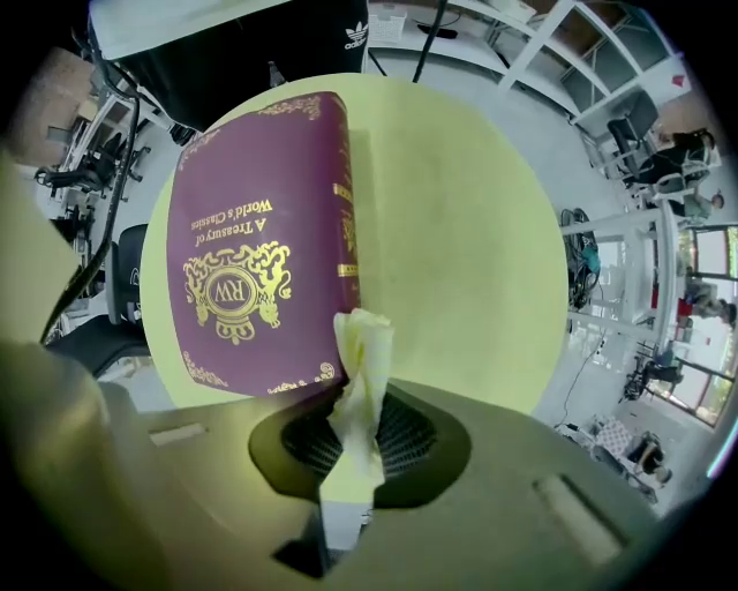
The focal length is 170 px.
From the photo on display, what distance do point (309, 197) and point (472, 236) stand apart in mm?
133

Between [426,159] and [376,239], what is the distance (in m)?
0.089

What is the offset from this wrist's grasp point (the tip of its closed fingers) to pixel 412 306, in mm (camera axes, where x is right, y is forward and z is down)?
(45, 35, -40)

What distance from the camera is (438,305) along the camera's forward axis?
0.462 feet

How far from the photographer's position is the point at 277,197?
93 mm

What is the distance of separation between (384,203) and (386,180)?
2.2 centimetres

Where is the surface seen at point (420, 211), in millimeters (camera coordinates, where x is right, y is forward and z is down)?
(45, 135, -66)

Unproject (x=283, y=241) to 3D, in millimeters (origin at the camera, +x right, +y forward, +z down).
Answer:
(-50, 95, -29)

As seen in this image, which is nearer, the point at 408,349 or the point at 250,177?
the point at 250,177

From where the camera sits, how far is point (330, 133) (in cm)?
9.2

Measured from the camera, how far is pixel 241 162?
0.091 metres

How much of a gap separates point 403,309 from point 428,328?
0.092ft

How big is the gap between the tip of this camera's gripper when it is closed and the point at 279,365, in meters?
0.051

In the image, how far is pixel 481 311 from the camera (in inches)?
5.50

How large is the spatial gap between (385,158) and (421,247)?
8.7 cm

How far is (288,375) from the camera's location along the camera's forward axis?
0.105 meters

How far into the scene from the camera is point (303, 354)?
101 millimetres

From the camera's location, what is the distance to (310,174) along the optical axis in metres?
0.091

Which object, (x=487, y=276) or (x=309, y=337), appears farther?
(x=487, y=276)

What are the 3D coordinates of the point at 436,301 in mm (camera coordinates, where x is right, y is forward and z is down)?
(59, 141, 10)

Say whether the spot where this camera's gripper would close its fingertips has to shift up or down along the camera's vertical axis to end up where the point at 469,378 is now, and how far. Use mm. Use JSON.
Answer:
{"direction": "down", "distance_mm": 33}

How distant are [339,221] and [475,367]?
0.174 meters

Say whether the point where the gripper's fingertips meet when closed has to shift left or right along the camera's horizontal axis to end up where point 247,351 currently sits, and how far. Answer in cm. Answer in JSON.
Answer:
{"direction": "left", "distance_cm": 7.5}

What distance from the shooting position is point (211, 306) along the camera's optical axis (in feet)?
0.331
